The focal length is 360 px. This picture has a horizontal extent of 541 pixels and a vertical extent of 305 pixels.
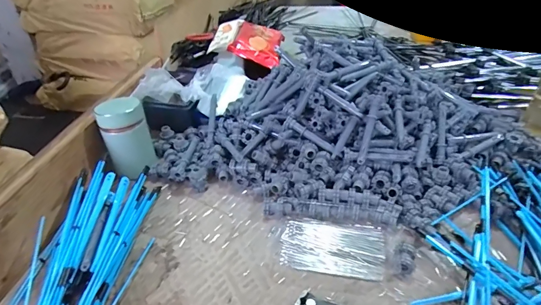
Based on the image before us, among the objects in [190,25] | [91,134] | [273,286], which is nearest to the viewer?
[273,286]

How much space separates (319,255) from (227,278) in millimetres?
112

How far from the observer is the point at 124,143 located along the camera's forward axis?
0.529m

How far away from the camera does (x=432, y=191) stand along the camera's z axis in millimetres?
477

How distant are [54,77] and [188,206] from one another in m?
1.900

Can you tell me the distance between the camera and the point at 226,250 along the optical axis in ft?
1.451

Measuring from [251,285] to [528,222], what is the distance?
0.330 metres

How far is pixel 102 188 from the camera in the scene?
0.459 m

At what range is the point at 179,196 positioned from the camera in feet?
1.722

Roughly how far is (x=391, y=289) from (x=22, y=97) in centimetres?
261.2

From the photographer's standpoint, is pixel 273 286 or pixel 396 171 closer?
pixel 273 286

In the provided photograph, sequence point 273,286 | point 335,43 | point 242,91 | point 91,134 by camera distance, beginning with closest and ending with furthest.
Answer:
point 273,286 < point 91,134 < point 335,43 < point 242,91

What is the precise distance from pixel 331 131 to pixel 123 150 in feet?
1.024

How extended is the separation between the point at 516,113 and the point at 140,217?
2.103 ft

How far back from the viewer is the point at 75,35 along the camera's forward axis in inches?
74.27

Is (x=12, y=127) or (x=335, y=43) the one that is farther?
(x=12, y=127)

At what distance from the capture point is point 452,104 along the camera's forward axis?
54.1 centimetres

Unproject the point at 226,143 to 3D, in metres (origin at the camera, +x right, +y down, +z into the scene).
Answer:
(-0.068, -0.014, 0.551)

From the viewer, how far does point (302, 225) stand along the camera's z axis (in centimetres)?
46.6

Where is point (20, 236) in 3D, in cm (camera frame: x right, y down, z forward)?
(-29.7, 10.0, 42.3)

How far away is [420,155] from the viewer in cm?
48.2

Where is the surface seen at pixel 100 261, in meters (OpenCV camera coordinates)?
(-0.193, 0.123, 0.403)

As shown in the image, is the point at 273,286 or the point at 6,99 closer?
the point at 273,286
